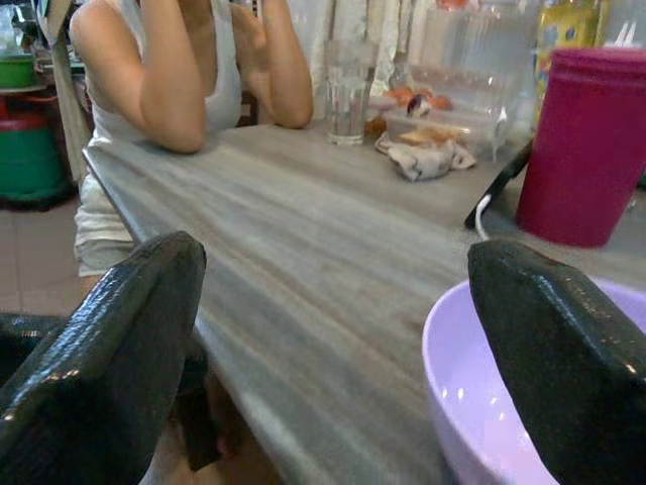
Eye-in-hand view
In camera coordinates, pixel x=211, y=334 has a depth of 25.1 cm.
Between pixel x=120, y=63 and pixel x=395, y=250, the distance is 50.7 cm.
The actual distance between pixel x=616, y=74 and pixel x=112, y=29 is close to 65.0 cm.
In this image, the depth of pixel x=606, y=361 is roughly 5.8 cm.
In camera coordinates, pixel x=191, y=456 has a depth of 87.8 cm.
From the lens, pixel x=395, y=250 is about 34.9 cm away.
Taking depth into account, pixel x=211, y=334 and pixel x=606, y=361 are 22.6 cm apart.
